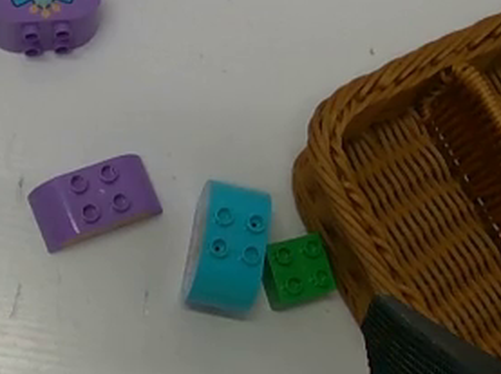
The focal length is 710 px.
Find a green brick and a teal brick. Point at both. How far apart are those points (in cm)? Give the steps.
Green brick: pixel (301, 270), depth ≈ 36.1 cm
Teal brick: pixel (228, 244), depth ≈ 33.3 cm
Difference in the image plane ≈ 4.1 cm
Depth difference = 36.1 − 33.3 = 2.8 cm
Total distance = √(difference in the image plane² + depth difference²) = √(4.1² + 2.8²) = 5.0 cm
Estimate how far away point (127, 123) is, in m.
0.382
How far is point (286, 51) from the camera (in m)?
0.415
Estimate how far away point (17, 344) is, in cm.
34.0
